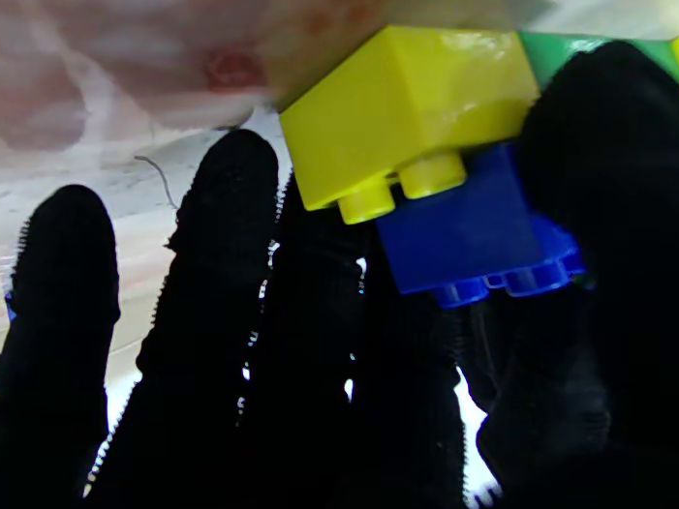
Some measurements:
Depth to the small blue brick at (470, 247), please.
0.085 metres
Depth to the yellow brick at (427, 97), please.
0.077 metres
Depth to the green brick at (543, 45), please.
0.094 metres
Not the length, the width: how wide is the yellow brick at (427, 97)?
0.025 metres
